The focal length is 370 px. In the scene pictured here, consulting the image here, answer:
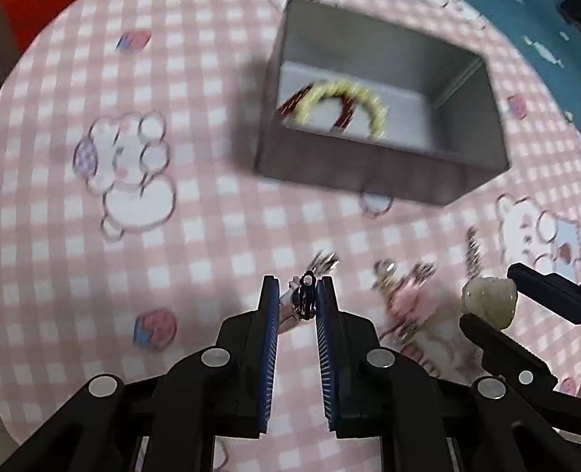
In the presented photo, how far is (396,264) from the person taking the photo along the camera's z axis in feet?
0.737

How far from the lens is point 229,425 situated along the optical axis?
0.070m

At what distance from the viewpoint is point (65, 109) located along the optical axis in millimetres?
198

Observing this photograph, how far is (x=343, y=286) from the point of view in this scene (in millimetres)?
214

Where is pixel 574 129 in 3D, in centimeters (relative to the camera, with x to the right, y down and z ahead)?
(75.9, -25.9, 72.6)

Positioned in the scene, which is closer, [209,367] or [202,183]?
[209,367]

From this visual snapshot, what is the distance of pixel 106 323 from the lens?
179mm

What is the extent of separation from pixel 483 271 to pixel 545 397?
137 mm

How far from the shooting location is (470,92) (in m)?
0.222

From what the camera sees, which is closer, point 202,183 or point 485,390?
point 485,390

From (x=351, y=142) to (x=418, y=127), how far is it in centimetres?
11.5

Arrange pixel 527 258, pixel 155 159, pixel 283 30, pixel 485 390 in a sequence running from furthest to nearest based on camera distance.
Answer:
pixel 527 258, pixel 155 159, pixel 283 30, pixel 485 390

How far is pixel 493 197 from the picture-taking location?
257 mm

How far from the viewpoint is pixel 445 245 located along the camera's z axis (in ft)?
0.775

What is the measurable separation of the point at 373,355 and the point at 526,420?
1.55 inches

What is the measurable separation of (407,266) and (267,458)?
0.146 metres

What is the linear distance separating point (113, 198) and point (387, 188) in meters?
0.165

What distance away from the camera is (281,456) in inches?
7.16

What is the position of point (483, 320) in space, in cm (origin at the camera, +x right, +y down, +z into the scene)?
(9.4, 4.4, 15.8)

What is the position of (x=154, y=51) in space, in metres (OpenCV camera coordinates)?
(-0.098, -0.128, 0.222)

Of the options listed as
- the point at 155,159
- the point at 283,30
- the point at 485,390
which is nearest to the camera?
the point at 485,390

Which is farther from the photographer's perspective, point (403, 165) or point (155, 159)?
point (155, 159)

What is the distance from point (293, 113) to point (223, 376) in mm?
182
